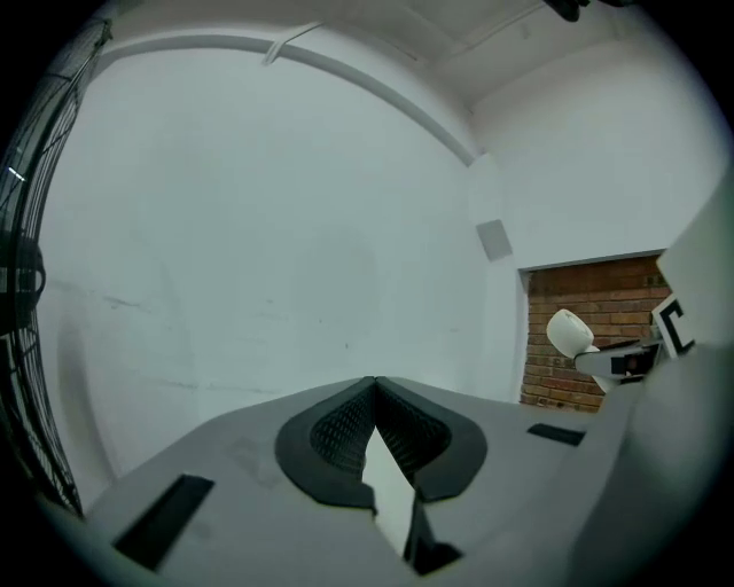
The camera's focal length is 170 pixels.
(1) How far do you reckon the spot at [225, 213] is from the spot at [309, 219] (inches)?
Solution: Approx. 7.5in.
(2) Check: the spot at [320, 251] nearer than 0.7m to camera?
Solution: Yes.
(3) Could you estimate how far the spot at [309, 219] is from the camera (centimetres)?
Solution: Approx. 38.5cm.
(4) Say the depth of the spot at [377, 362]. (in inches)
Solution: Approx. 18.1in.
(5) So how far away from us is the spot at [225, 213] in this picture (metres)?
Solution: Approx. 0.286m.
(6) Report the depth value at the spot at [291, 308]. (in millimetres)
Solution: Approx. 355mm.
